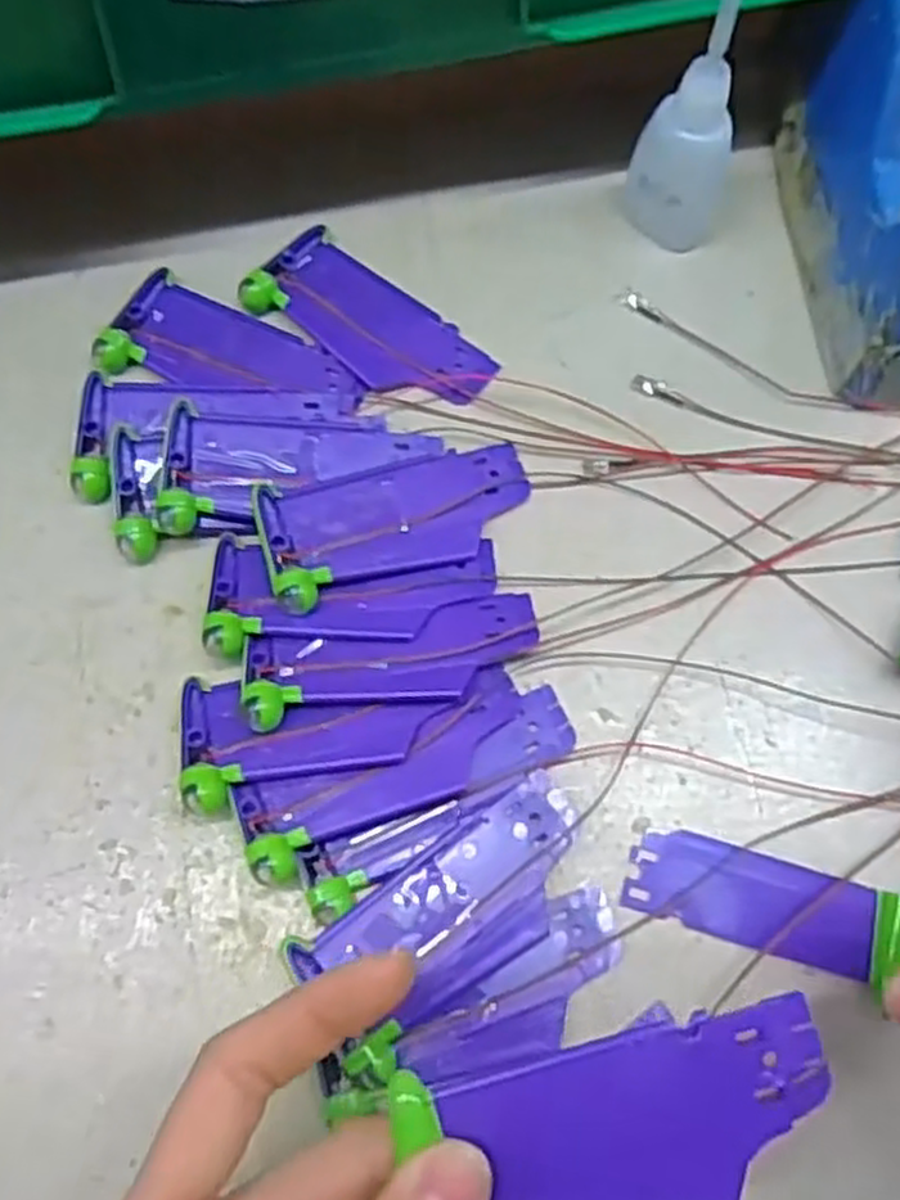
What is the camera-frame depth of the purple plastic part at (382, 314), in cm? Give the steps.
Edges: (276, 255), (469, 401)
Physical size across the line of sight ≈ 8.6 cm
Size in pixels = sqrt((469 - 276)^2 + (401 - 255)^2) = 242 px
Focal length ≈ 940 px
Distance = focal length * physical size / size in pixels = 940 * 8.6 / 242 = 33.4 cm
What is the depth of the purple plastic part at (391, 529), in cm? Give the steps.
Edges: (260, 544), (529, 492)
Physical size across the line of sight ≈ 8.8 cm
Size in pixels = sqrt((529 - 260)^2 + (544 - 492)^2) = 274 px
Distance = focal length * physical size / size in pixels = 940 * 8.8 / 274 = 30.2 cm
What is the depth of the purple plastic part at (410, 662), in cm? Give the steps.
Edges: (240, 690), (538, 638)
Physical size across the line of sight ≈ 9.2 cm
Size in pixels = sqrt((538 - 240)^2 + (690 - 638)^2) = 303 px
Distance = focal length * physical size / size in pixels = 940 * 9.2 / 303 = 28.5 cm
